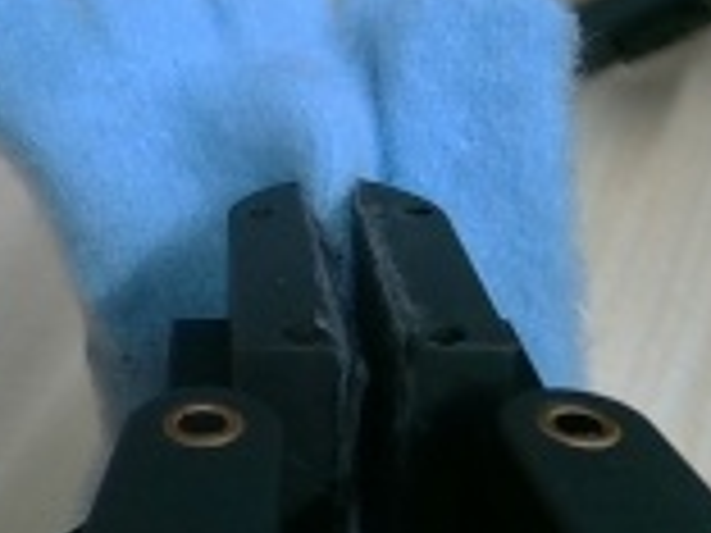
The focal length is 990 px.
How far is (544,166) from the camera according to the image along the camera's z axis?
0.14 meters

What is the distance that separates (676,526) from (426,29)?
0.09m

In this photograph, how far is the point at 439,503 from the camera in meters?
0.08

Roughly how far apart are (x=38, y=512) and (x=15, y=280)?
0.04 m

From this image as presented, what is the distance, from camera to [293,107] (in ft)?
0.43

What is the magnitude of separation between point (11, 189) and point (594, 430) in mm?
148

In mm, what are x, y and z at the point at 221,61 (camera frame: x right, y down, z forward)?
(-20, -30, 142)

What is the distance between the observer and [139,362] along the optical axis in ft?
0.38

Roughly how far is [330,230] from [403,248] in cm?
2.4

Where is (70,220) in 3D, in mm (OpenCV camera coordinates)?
(-35, -6, 120)

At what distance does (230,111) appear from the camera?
133 mm

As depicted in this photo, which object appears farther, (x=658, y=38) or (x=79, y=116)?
(x=658, y=38)

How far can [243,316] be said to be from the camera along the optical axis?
0.09 meters

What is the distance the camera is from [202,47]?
0.14 m

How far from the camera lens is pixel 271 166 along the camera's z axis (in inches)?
5.04

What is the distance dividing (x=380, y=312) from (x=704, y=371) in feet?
0.53

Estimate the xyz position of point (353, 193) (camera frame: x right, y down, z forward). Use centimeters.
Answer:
(-0.1, -0.9, 12.1)

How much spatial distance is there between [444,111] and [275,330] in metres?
0.06

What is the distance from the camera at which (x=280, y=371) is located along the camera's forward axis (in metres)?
0.08

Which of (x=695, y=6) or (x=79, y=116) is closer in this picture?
(x=79, y=116)
